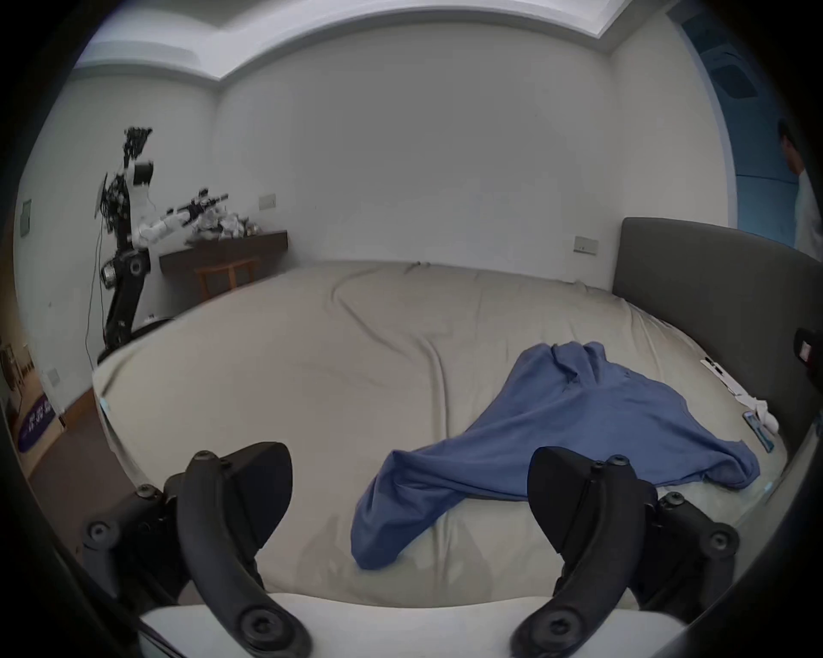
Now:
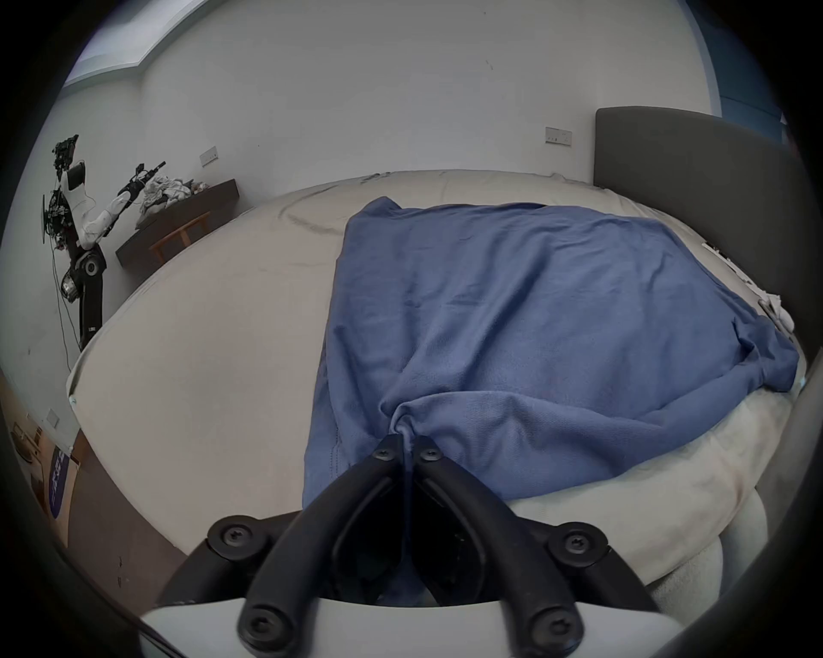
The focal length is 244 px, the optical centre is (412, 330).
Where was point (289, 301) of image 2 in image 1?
[365, 418]
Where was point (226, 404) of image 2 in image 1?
[327, 493]
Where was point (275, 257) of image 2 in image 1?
[340, 359]
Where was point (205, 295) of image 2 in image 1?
[275, 376]
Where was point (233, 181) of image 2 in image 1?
[285, 233]
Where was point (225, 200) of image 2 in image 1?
[274, 250]
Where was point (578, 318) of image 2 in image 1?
hidden
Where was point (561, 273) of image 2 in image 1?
[558, 425]
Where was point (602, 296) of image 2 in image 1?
[583, 445]
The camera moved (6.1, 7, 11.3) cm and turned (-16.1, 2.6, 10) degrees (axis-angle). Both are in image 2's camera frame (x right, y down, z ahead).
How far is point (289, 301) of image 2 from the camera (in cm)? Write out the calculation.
Same point in image 1: (365, 418)
Lens distortion: too large to triangulate
Depth by eye: about 23.0 cm
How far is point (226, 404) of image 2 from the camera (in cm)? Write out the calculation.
Same point in image 1: (327, 493)
Lens distortion: too large to triangulate
Depth by eye: about 14.0 cm
